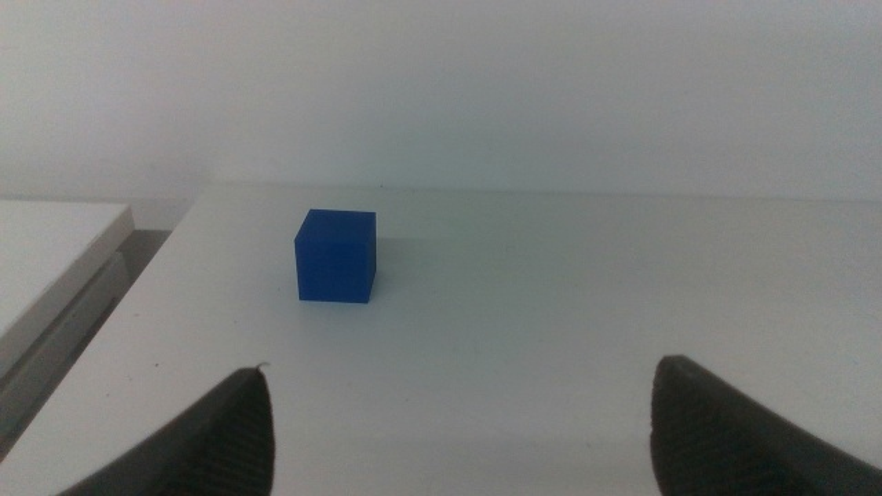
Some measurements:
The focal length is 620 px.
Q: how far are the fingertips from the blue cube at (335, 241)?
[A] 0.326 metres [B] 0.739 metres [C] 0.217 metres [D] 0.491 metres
[A]
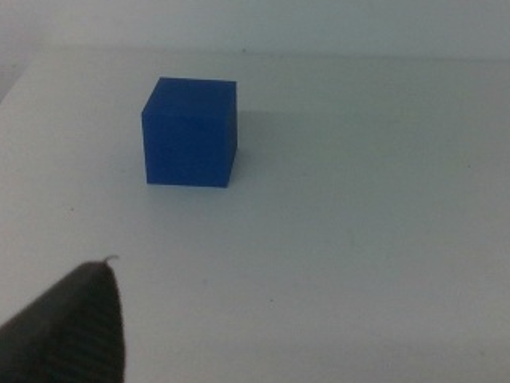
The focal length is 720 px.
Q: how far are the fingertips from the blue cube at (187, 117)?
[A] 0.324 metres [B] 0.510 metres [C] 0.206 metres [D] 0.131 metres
[A]
